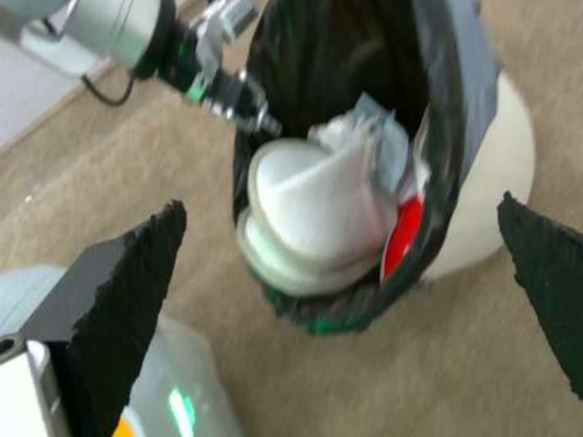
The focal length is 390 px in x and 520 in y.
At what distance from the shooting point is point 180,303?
24.69 inches

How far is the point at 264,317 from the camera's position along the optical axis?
0.58 metres

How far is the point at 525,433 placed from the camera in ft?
1.39

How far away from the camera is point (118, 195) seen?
2.486 feet

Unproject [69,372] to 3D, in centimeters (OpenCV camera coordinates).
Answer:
(-4.1, 2.2, 7.4)

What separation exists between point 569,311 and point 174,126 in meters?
0.77

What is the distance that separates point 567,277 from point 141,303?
0.342 feet

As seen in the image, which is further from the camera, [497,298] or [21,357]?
[497,298]

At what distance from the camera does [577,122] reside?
0.54 metres

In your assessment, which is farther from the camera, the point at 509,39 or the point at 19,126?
the point at 19,126

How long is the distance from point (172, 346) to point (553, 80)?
0.62m

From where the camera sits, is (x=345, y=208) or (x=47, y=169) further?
(x=47, y=169)

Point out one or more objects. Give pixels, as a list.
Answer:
- bin (494, 169)

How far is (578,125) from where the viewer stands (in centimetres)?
54.0

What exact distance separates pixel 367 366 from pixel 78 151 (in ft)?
2.26

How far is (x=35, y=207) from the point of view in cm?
81.0

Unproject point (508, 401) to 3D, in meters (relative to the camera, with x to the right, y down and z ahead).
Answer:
(0.256, 0.163, 0.441)

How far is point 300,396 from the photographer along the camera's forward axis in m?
0.52
